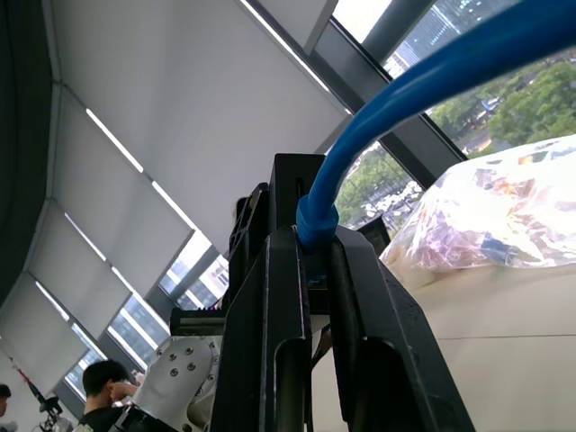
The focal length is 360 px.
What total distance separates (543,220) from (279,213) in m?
0.36

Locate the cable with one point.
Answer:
(433, 80)

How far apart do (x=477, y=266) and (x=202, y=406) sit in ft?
1.28

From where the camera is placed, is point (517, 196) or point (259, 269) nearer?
point (259, 269)

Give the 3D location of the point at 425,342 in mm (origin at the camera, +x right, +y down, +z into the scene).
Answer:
(25, 22, 61)

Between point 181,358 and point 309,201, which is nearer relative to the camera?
point 309,201

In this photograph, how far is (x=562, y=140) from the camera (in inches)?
15.71

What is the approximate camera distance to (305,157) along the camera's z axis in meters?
0.14

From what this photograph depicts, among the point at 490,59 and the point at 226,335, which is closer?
the point at 490,59

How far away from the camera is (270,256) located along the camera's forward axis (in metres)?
0.08

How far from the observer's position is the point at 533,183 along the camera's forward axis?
15.27 inches

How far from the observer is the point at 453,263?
46.2 cm

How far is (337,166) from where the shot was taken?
0.212ft

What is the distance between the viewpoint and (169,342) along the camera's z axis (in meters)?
0.26

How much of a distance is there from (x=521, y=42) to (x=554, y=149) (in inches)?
17.77

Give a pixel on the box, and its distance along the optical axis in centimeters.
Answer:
[292,181], 13.5 centimeters

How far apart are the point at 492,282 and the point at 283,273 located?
1.427 feet

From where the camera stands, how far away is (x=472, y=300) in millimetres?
428

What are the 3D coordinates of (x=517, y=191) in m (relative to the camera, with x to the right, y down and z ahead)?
(0.264, -0.027, 0.396)
